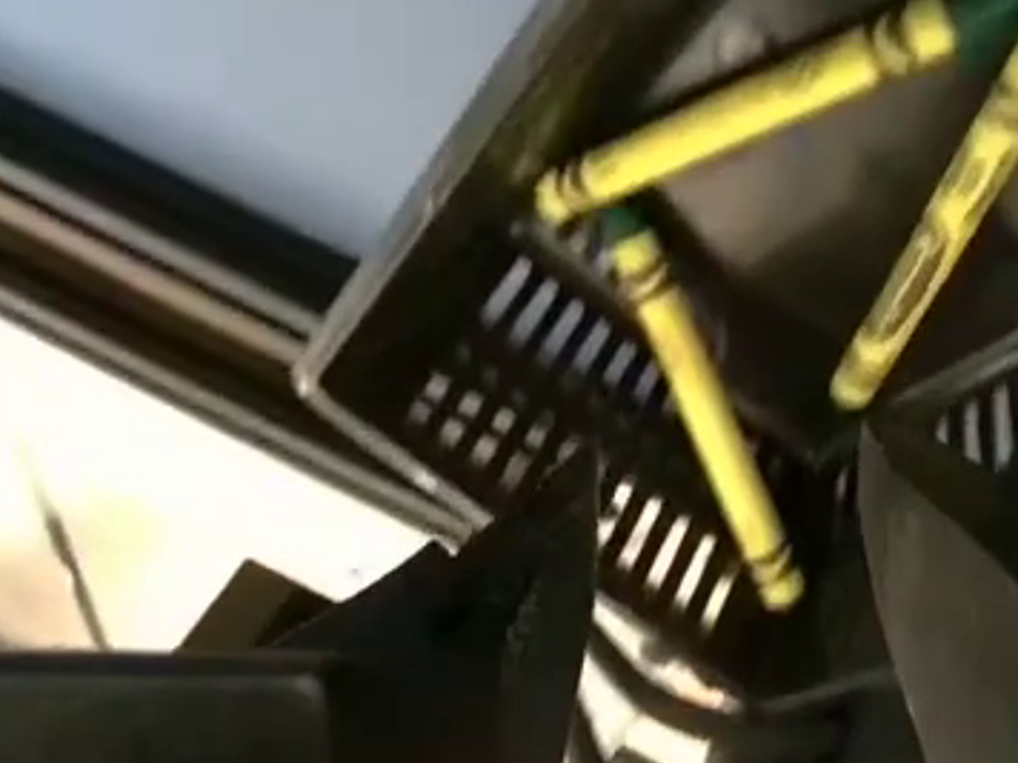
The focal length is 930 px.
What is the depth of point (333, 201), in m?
0.207
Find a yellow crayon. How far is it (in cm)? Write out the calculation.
Position in the image: (647, 290)
Endpoints: (616, 211), (792, 602)
Size in the image = sqrt((792 - 616)^2 + (602 - 211)^2) = 429 px
Real size ≈ 9.0 cm
Depth = focal length * real size / size in the image = 930 * 9.0 / 429 = 19.5 cm
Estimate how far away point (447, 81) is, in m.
0.175
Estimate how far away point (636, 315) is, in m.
0.200
